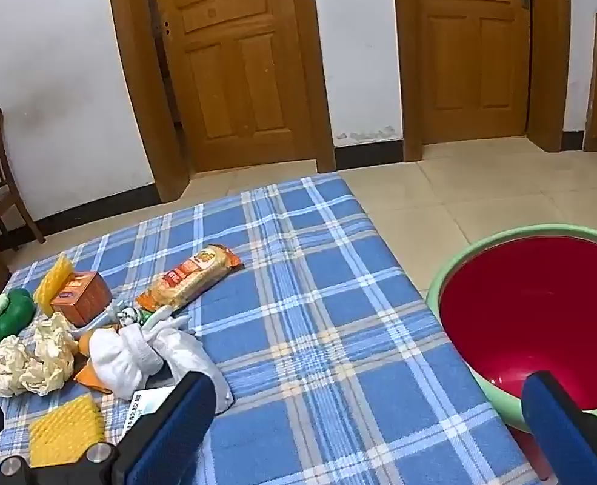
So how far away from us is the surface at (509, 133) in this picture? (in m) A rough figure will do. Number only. 2.0
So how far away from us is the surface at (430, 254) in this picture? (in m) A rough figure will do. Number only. 1.2
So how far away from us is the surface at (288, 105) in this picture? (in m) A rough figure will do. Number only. 1.9
